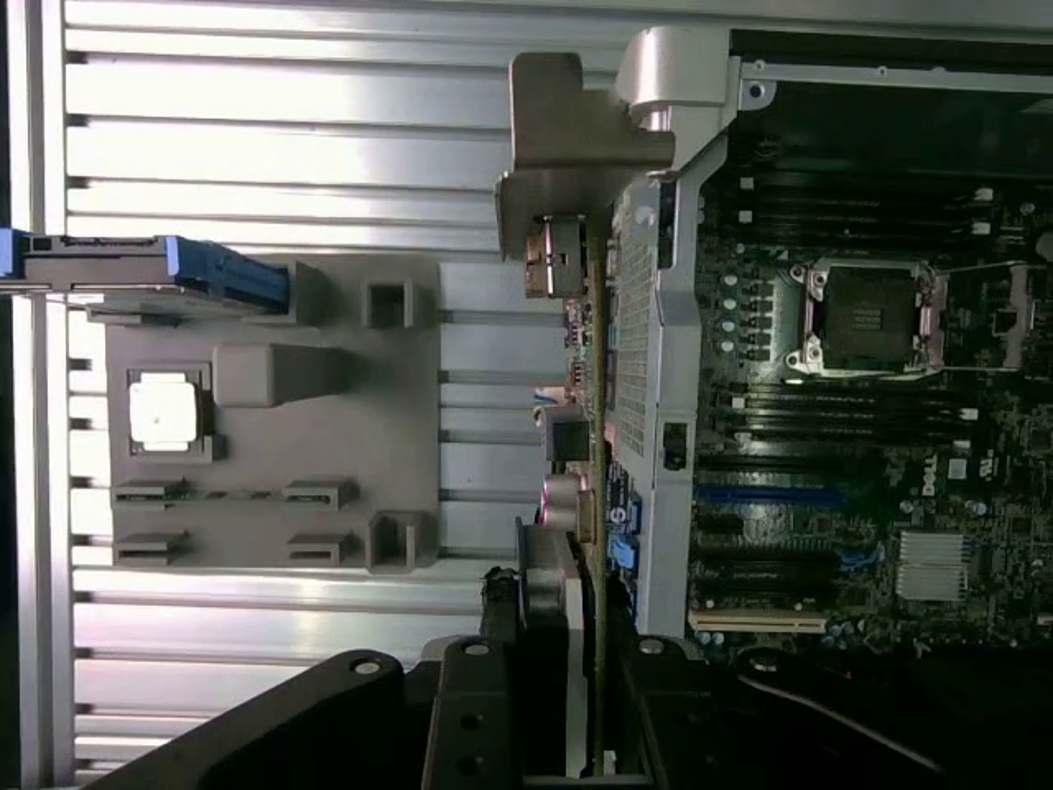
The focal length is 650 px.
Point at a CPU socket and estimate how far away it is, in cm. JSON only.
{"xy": [872, 311], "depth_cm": 40.9}
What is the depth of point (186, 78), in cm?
42.1
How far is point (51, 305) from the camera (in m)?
0.43
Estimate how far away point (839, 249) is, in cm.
40.7
